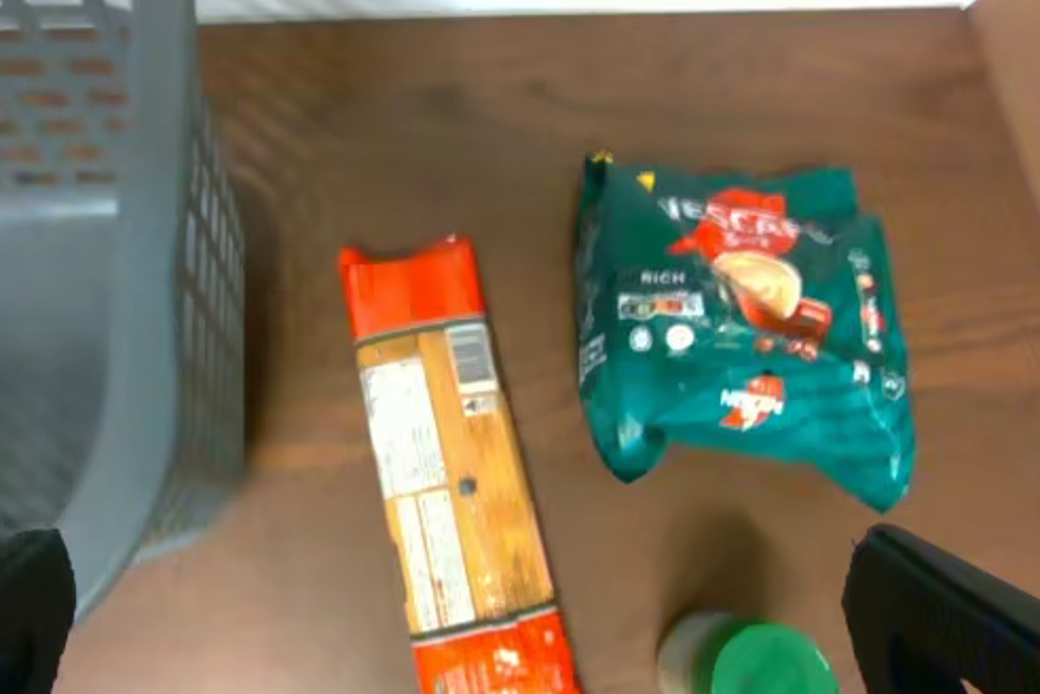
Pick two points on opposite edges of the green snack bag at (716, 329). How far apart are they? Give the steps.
Physical size ≈ 19.4 cm
Opposite edges: (577, 320), (904, 343)
Size in pixels = √((904 - 577)² + (343 - 320)²) = 328 px
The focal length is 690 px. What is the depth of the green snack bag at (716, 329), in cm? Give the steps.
Distance from the camera = focal length · physical size / size in pixels = 690 · 19.4 / 328 = 40.8 cm
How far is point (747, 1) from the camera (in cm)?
56.5
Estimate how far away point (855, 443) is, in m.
0.397
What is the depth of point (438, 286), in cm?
44.6
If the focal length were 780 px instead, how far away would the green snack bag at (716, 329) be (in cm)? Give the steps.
Distance from the camera = focal length · physical size / size in pixels = 780 · 19.4 / 328 = 46.1 cm
